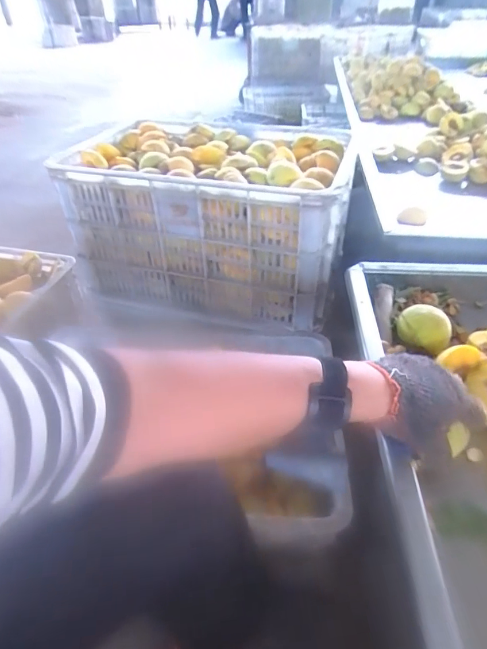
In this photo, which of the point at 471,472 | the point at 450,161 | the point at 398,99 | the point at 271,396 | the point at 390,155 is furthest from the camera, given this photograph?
the point at 398,99

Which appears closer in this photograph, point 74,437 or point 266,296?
point 74,437

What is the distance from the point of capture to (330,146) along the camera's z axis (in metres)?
0.86

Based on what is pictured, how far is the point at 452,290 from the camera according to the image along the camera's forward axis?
2.031ft

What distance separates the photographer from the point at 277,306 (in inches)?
31.02

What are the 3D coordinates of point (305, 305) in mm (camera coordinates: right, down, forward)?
(114, -35, 753)

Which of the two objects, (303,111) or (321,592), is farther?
(303,111)

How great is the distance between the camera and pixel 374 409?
0.34m

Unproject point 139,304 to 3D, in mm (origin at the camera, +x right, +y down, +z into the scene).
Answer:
(-235, -45, 930)

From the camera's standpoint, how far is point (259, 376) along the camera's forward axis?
1.025 feet

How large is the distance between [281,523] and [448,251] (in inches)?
21.02

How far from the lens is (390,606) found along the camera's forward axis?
55.4 centimetres

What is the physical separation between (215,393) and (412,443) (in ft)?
0.60

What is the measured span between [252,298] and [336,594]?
50.4 centimetres

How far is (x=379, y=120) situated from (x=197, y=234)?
4.091ft

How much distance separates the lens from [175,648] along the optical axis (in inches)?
16.45

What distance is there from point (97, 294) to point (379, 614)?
789 mm

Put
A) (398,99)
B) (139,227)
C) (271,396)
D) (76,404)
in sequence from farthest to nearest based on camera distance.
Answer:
1. (398,99)
2. (139,227)
3. (271,396)
4. (76,404)

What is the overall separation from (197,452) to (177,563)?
194 millimetres

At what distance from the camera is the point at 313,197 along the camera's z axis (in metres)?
0.62

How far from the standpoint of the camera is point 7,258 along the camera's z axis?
1.10 metres

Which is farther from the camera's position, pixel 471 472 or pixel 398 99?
pixel 398 99

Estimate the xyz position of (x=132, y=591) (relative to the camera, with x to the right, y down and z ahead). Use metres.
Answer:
(-0.104, 0.249, 0.384)
